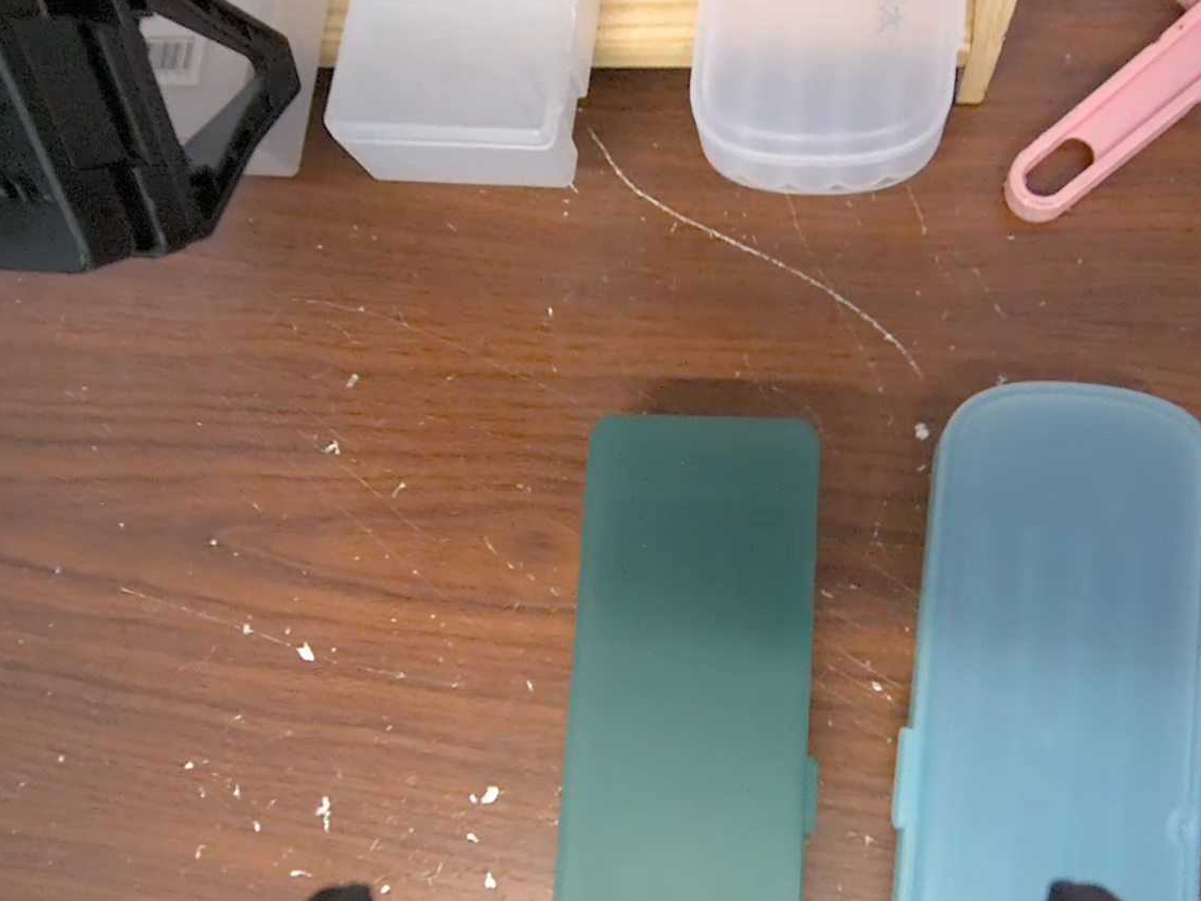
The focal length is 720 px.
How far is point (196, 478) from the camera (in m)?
0.276
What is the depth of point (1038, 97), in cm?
24.7
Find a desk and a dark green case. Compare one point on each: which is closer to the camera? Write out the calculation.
Desk: pixel (65, 544), depth ≈ 28.1 cm
Dark green case: pixel (688, 711), depth ≈ 21.2 cm
Depths: 21.2 < 28.1
Answer: dark green case
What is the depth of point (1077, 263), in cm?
23.7
